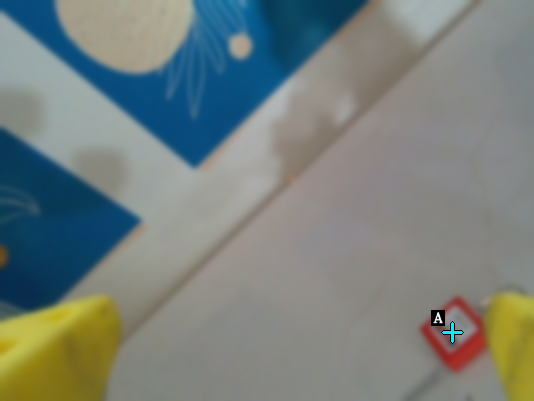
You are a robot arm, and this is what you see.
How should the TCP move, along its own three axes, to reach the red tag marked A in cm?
12.7 cm right, then 16.9 cm down, then 14.4 cm forward
